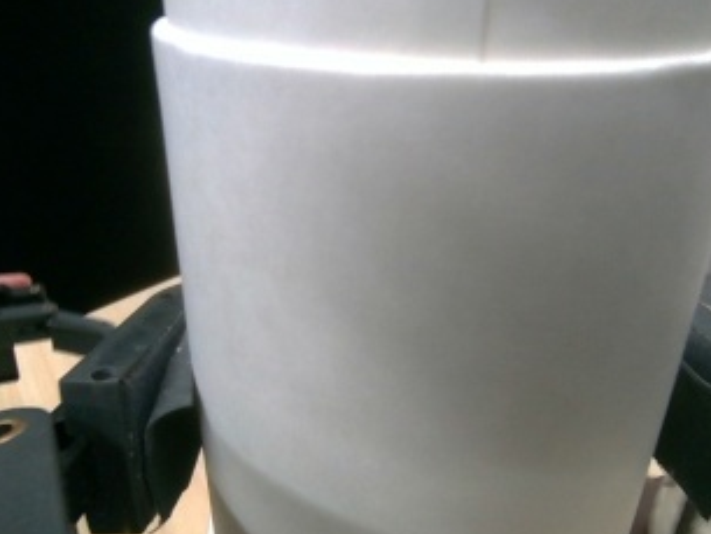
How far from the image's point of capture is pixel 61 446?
6.6cm

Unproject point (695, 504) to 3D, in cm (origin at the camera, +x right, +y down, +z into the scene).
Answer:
(5.1, 3.6, 7.4)

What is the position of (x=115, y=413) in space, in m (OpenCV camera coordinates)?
(-0.030, 0.019, 0.064)

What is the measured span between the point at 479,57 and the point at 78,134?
102.4 cm

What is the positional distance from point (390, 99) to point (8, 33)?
0.986 meters

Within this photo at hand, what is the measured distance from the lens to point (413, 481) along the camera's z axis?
0.181 feet

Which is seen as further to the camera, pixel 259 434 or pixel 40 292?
pixel 40 292

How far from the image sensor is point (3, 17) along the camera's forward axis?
0.776 meters

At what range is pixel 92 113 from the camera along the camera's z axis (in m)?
0.903

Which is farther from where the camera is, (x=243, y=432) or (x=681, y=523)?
(x=681, y=523)

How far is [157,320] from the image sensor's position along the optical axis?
0.266 ft

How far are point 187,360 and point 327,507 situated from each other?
0.105 feet

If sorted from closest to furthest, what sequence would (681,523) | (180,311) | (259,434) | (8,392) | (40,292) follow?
(259,434) → (180,311) → (681,523) → (40,292) → (8,392)

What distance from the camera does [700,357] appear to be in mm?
74

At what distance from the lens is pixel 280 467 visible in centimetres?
6.0

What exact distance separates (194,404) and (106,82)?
3.240 feet

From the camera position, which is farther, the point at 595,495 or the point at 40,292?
the point at 40,292

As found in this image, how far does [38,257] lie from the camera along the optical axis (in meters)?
0.928

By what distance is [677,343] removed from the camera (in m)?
0.058

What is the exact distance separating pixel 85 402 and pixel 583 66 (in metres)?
0.066

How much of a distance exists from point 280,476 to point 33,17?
0.981 meters

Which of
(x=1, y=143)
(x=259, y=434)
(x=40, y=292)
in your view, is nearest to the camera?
(x=259, y=434)

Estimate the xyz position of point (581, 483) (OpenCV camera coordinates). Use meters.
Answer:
(0.027, 0.026, 0.059)
